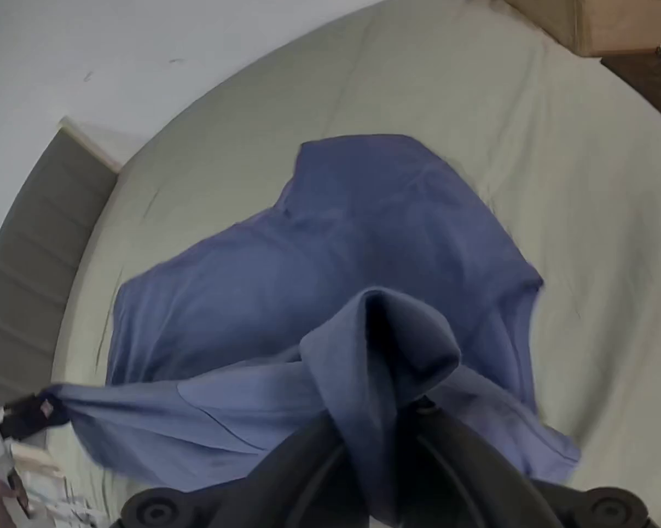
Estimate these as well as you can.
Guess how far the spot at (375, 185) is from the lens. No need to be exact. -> 12 inches.
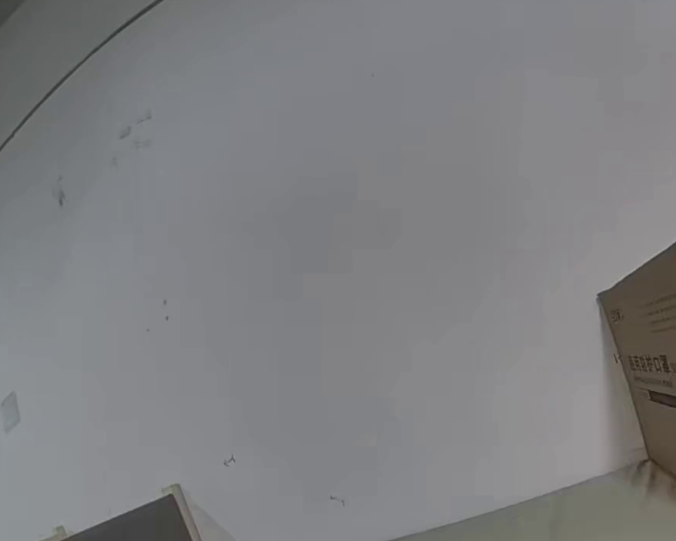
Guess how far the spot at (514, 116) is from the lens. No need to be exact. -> 49 inches.
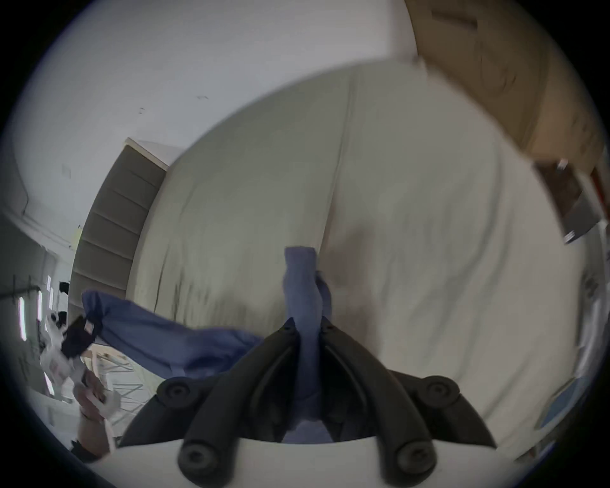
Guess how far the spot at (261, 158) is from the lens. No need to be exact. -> 15 inches.
